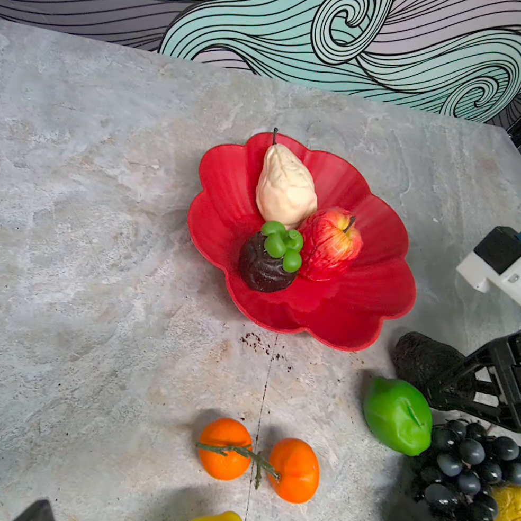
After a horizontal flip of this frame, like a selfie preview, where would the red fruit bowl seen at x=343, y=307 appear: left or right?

Left

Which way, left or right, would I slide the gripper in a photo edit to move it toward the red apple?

Right

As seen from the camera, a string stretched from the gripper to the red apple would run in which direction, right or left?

Right

